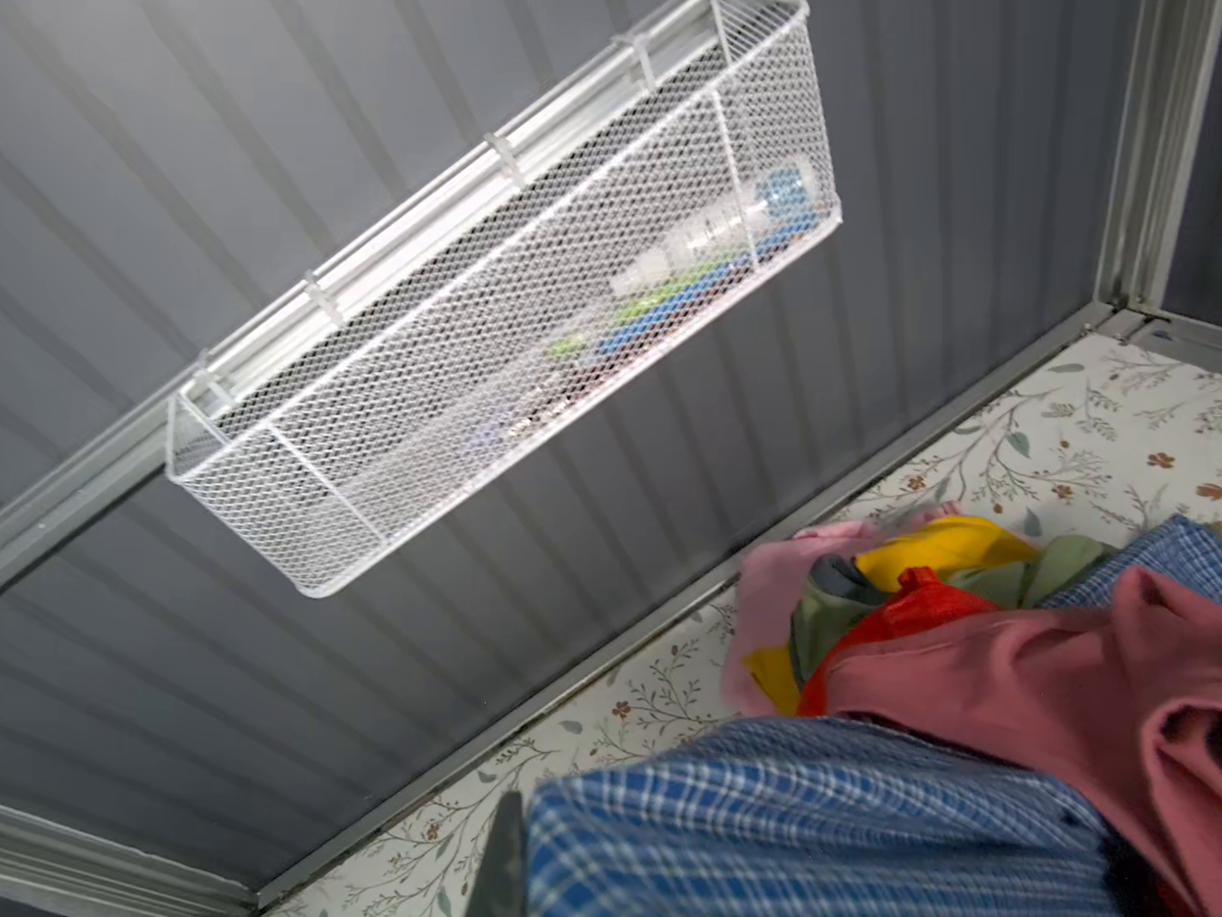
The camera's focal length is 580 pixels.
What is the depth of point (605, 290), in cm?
35.3
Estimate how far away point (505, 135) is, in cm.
36.3
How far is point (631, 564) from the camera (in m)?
0.62
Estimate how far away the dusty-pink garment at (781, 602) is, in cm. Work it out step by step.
Physical span ≈ 18.5 cm
Edges: (722, 693), (833, 523)
Span in pixels = √((833 − 722)² + (693 − 523)²) = 203 px
Depth = focal length × physical span ÷ span in pixels = 580 × 18.5 ÷ 203 = 52.9 cm
